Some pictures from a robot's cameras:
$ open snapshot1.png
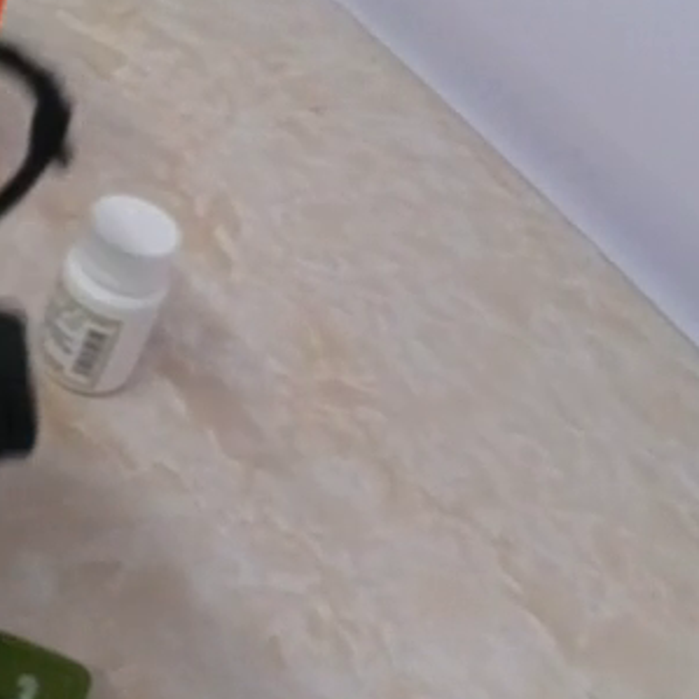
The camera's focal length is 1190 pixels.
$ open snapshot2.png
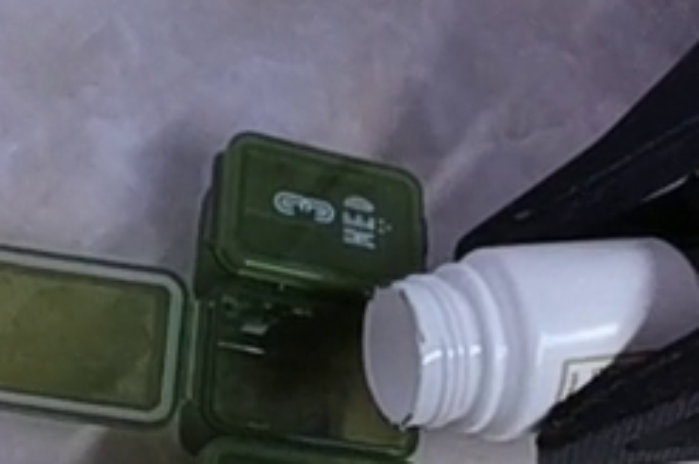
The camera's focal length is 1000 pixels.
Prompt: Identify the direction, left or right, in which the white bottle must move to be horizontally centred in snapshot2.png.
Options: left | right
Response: left

